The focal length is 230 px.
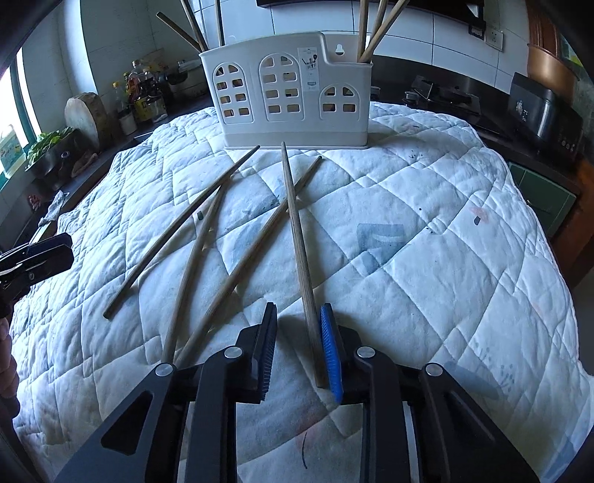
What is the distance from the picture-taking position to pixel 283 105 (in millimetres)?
216

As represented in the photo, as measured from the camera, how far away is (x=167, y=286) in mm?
147

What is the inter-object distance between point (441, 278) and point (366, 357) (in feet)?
0.319

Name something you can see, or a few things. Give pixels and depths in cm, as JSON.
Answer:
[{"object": "quilted cloth", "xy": [426, 207], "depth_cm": 17.4}, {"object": "white utensil holder", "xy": [290, 97], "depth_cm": 20.7}]

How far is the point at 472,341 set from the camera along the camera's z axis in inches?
4.00

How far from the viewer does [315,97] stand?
20.3cm

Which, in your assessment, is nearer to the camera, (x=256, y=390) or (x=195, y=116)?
(x=256, y=390)

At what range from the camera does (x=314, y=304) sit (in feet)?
0.428

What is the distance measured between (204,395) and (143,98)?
3.154 ft

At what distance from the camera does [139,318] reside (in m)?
0.132

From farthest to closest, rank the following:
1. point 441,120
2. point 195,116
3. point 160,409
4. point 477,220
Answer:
point 195,116
point 441,120
point 477,220
point 160,409

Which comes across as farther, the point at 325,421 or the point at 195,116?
the point at 195,116

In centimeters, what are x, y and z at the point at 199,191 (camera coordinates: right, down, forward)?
(-10.1, -6.4, 21.9)

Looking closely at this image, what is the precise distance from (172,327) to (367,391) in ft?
0.385

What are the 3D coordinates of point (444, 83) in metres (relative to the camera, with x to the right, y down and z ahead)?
(0.609, -0.696, 0.591)

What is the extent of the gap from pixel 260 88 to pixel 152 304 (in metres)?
0.235

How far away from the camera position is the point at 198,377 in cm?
7.0

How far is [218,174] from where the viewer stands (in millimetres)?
236
